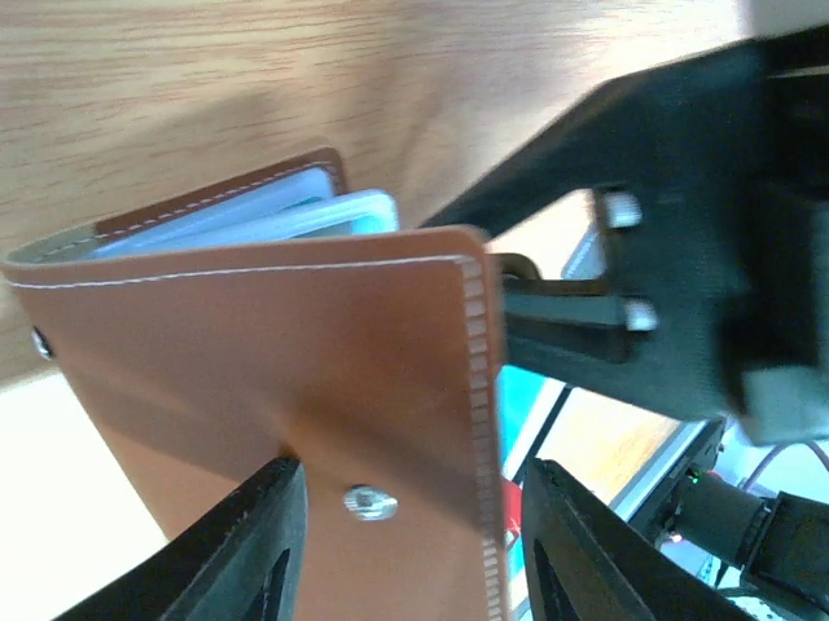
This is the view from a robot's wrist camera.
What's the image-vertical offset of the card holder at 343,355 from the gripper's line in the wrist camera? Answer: In the eye-in-hand camera, the up/down gap between the gripper's aim and the card holder at 343,355 is 28 millimetres up.
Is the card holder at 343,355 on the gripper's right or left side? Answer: With the gripper as reference, the card holder at 343,355 sits to the left.
